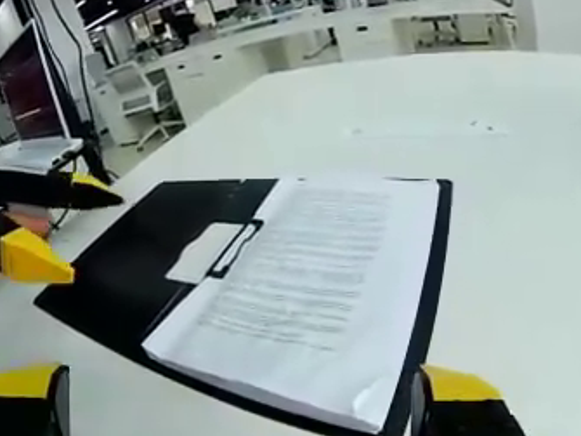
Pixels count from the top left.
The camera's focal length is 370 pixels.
**From the camera's point of view, which is nearer: the point at <436, 334> or the folder at <132, 268>?**
the point at <436, 334>

**From where this photo was taken, how far away is the point at <319, 384>? I need it in millimeters.**
roughly 234 mm

**What's the depth to the point at <11, 325>? I need it in millimeters.**
roughly 381 mm

